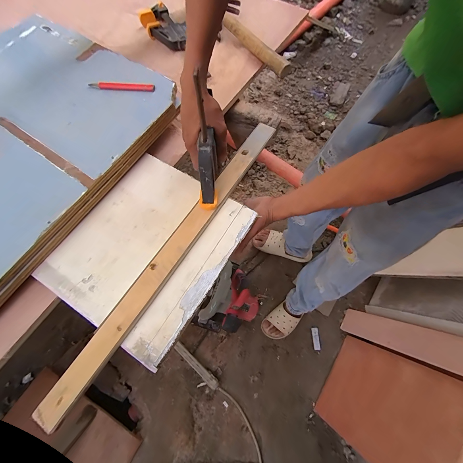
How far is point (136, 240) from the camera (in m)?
0.388
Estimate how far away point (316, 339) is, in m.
0.904
